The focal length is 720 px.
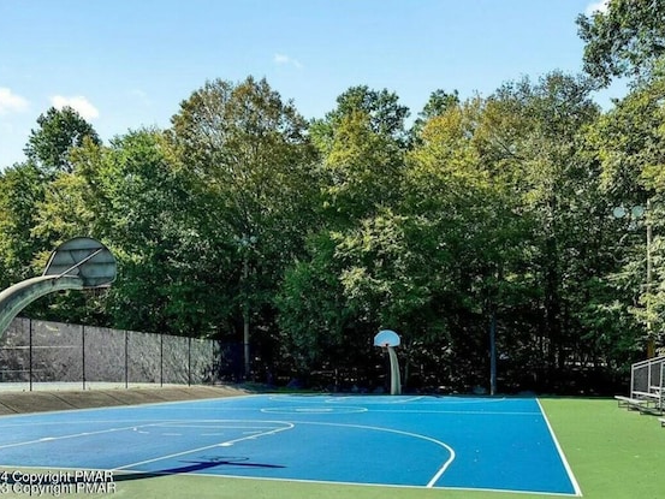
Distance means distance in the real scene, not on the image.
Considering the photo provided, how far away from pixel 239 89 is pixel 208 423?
836 inches

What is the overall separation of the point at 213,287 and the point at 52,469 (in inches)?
949

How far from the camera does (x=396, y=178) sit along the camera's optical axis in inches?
1227

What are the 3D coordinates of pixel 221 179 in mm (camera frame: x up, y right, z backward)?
(3249, -5148, -33532)

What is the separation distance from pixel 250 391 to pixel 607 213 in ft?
54.7

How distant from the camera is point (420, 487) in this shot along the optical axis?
8.32 m

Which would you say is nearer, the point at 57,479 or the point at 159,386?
the point at 57,479

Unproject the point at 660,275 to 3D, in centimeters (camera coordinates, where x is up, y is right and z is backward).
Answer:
(-84, 1047, -2266)

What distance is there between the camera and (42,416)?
59.1 feet

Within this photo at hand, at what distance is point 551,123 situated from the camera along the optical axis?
33432 millimetres

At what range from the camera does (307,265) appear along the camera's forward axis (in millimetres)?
30282

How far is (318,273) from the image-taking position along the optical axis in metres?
29.8

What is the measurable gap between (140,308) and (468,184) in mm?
16164

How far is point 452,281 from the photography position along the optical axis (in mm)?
30267

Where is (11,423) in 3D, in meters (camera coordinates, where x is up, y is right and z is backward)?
(-3.85, -7.09, -16.02)

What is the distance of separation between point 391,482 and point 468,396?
64.3 ft

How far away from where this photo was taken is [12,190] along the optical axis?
134ft

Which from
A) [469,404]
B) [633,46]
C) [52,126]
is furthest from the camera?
[52,126]

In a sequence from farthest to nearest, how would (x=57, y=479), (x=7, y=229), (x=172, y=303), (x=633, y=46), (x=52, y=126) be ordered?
(x=52, y=126)
(x=7, y=229)
(x=172, y=303)
(x=633, y=46)
(x=57, y=479)

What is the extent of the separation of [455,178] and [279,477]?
22.9 metres

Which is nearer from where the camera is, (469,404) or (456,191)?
(469,404)

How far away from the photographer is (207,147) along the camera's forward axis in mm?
34426
